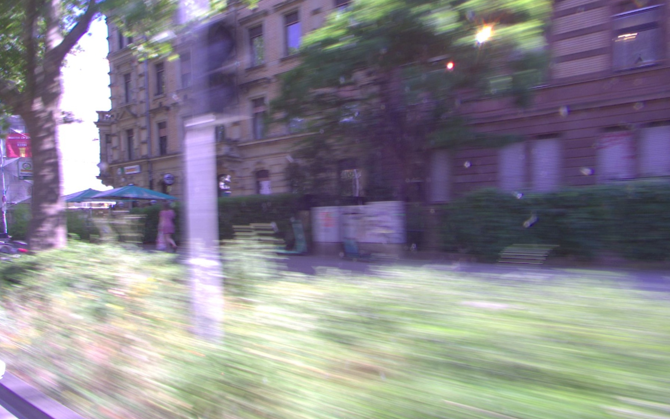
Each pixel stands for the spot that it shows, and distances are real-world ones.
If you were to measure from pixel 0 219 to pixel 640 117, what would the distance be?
45.8m

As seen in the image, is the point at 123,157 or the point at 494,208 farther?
the point at 123,157

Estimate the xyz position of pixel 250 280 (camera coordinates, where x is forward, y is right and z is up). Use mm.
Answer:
(4552, -1057, -850)

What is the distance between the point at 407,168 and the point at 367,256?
3.07m

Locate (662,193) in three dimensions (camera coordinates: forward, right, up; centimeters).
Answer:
(702, 616, 28)

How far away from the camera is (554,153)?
13419 millimetres

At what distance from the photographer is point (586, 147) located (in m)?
12.7

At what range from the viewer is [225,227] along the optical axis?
1296cm

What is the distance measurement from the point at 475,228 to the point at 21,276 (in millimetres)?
8774

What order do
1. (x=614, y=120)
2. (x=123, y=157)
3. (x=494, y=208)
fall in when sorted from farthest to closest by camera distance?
(x=123, y=157), (x=614, y=120), (x=494, y=208)

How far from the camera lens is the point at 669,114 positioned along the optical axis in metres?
11.7

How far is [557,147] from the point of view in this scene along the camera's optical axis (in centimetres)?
1337

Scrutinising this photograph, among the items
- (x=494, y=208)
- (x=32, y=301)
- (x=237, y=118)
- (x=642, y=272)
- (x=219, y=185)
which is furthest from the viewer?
(x=219, y=185)

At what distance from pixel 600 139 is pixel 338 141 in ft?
29.4

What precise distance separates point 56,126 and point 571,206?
1093 cm

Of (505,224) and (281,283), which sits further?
(505,224)

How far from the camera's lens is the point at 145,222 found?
1545 cm

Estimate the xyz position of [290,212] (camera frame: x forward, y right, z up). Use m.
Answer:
(11.47, -1.39, -0.09)

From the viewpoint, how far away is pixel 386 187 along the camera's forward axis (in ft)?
47.4

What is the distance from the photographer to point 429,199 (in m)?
15.4

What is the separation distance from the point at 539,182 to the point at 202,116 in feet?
45.0

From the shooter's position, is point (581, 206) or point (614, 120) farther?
point (614, 120)

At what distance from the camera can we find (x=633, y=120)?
12086 millimetres
